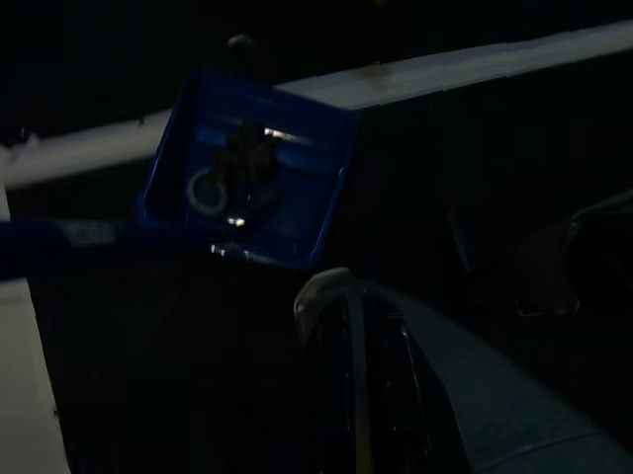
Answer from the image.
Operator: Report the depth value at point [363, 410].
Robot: ~2.7 inches.
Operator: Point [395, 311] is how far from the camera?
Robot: ~3.5 inches.
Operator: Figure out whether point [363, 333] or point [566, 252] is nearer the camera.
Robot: Point [363, 333].
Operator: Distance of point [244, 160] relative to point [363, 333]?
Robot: ~13.7 inches.
